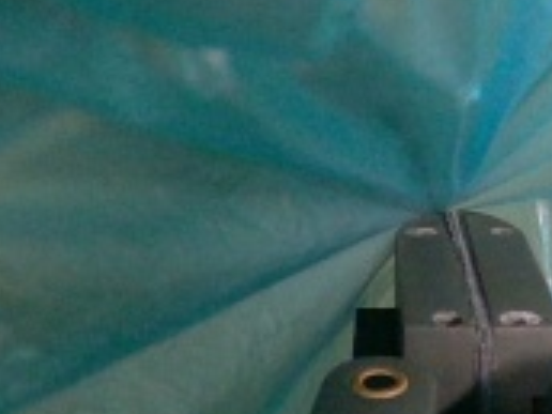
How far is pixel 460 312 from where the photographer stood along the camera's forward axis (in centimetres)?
8.2

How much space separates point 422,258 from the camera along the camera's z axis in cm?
10.0

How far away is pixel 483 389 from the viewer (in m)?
0.08

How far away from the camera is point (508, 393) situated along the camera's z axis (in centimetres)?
7.8

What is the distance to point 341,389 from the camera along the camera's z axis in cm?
7.2

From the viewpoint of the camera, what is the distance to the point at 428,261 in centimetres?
9.8
